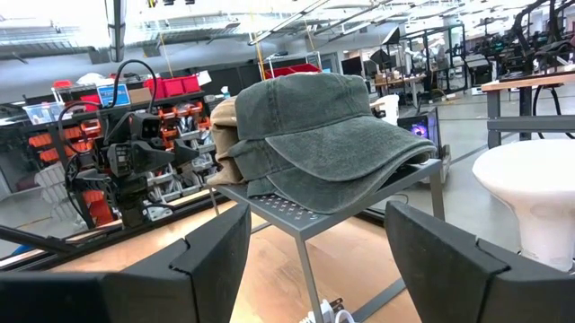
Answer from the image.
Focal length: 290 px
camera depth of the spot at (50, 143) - 2.34 meters.
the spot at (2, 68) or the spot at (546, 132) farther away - The spot at (2, 68).
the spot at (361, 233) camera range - 0.50 meters.
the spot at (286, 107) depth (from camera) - 0.32 meters.
